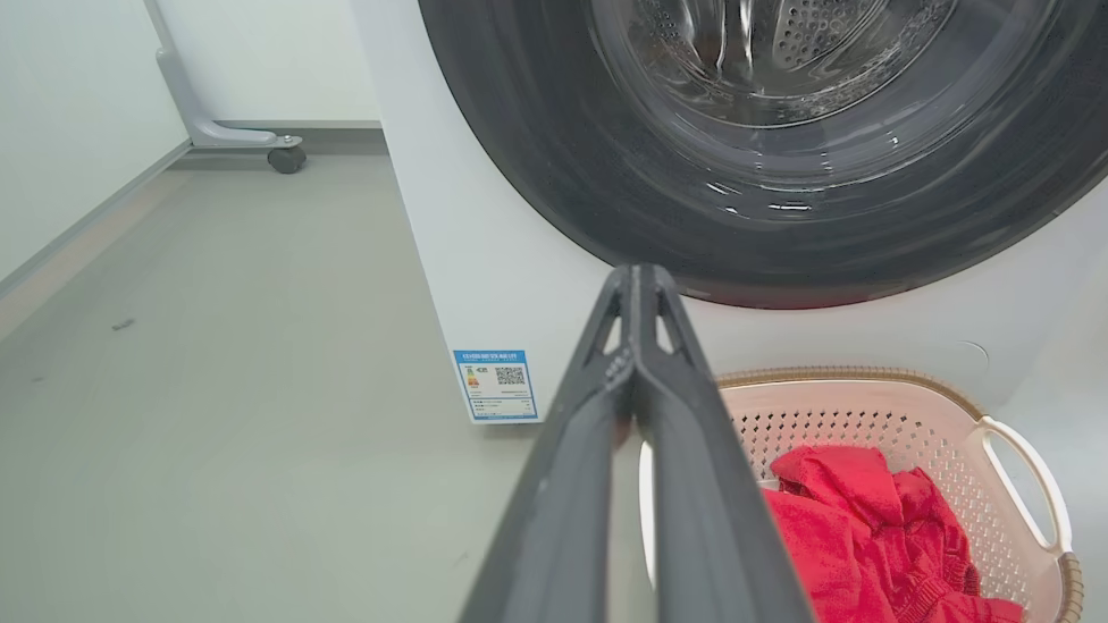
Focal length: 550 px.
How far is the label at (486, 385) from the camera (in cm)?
55.8
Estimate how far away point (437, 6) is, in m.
0.311
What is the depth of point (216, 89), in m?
1.024
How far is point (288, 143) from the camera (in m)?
1.096
